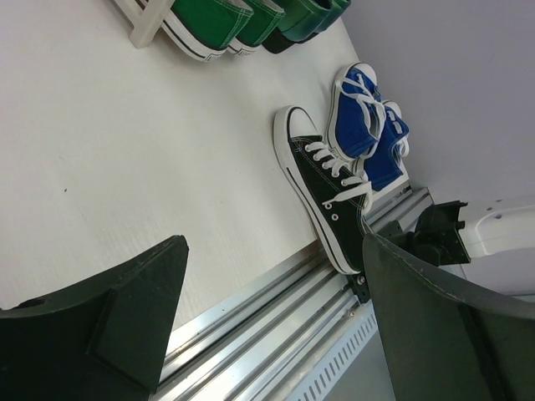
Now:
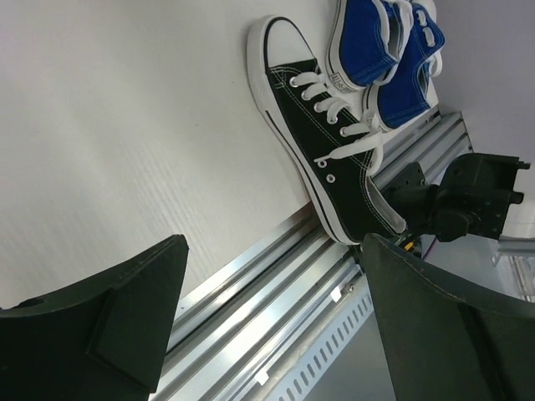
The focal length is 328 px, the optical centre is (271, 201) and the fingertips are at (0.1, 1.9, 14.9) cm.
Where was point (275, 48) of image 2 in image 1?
[294, 126]
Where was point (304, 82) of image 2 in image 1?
[315, 148]
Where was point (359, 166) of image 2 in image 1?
[356, 207]
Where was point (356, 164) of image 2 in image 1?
[353, 205]
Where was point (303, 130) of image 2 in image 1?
[314, 182]
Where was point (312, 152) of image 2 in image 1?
[320, 197]
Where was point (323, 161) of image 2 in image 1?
[329, 203]
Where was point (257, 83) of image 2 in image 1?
[280, 148]
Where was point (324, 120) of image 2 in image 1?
[330, 174]
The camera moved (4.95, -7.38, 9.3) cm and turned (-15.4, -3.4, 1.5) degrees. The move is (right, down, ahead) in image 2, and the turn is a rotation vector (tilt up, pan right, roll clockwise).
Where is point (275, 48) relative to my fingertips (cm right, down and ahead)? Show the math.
In image 1: (294, 126)
Lens distortion: small
Corrected for the turn = (294, 126) rotated by (15.4, 3.4, -1.5) degrees = (314, 23)
Disparity in x = 314 - 275 = 39 px
Pixels from centre = 314 - 271 = 43 px
Depth = (focal length * move right - pixels from centre * move ahead) / disparity = (328 * 4.95 - 43 * 9.3) / 39 = (1623.6 - 399.9) / 39 = 1223.7 / 39 = 31.4 cm
Right of the camera = (x - centre x) * depth / focal length = (275 - 271) * 31.4 / 328 = 0.4 cm
Down from the camera = (y - centre y) * depth / focal length = (48 - 201) * 31.4 / 328 = -14.6 cm
From the fingertips = (right, down, depth) - fingertips = (0.4, -14.6, 31.4) - (0.1, 1.9, 14.9) = (0.3, -16.5, 16.5) cm
Between the fingers? no
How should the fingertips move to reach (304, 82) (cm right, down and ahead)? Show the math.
In image 1: (315, 148)
Lens distortion: small
Corrected for the turn = (315, 148) rotated by (15.4, 3.4, -1.5) degrees = (337, 48)
Disparity in y = 48 - 82 = -34 px
Pixels from centre = 48 - 201 = -153 px
Depth = (focal length * move down - pixels from centre * move ahead) / disparity = (328 * (-7.38) - (-153) * 9.3) / (-34) = (-2420.64 - (-1422.9)) / (-34) = -997.74 / (-34) = 29.3 cm
Right of the camera = (x - centre x) * depth / focal length = (304 - 271) * 29.3 / 328 = 2.9 cm
Down from the camera = (y - centre y) * depth / focal length = (82 - 201) * 29.3 / 328 = -10.6 cm
From the fingertips = (right, down, depth) - fingertips = (2.9, -10.6, 29.3) - (0.1, 1.9, 14.9) = (2.8, -12.5, 14.4) cm
Between the fingers? no
